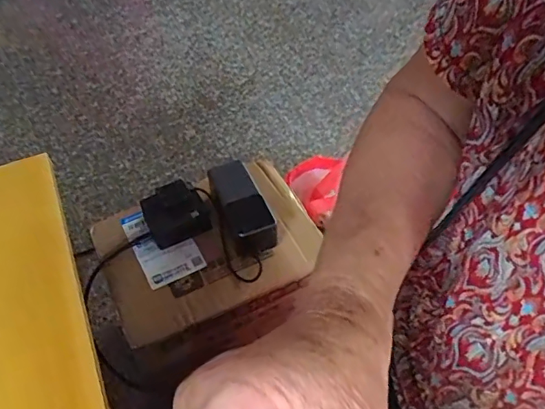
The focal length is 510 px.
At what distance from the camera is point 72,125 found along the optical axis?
1.20 m

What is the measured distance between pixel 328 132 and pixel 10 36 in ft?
3.49

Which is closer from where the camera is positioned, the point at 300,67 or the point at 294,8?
the point at 300,67

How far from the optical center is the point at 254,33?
1421 millimetres

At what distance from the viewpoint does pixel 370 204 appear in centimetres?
27.3

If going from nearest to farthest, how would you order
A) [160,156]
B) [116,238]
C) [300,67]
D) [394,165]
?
[394,165] < [116,238] < [160,156] < [300,67]

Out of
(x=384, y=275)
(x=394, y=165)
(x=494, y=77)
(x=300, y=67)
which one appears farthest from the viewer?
(x=300, y=67)

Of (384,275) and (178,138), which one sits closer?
(384,275)

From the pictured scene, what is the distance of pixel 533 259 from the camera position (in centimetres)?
25.6

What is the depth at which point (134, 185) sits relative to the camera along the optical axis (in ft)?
3.59

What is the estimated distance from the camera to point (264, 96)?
4.158 feet

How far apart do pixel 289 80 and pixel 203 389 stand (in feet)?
3.86

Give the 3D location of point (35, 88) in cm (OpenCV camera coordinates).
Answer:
(-61.1, -29.7, 127.6)

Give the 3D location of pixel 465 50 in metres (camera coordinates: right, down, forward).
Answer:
(0.104, -0.083, 0.281)

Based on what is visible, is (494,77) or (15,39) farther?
(15,39)

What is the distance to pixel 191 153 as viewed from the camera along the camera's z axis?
113.9cm

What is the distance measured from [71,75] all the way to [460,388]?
1284mm

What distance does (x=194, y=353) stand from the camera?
65.1 centimetres

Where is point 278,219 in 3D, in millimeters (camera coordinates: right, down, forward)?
(7, 19, 647)

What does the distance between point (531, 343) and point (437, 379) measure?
0.235ft

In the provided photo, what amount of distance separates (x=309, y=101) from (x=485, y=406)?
1.01 meters

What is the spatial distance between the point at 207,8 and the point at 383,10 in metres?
0.51

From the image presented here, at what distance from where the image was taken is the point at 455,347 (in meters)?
0.32
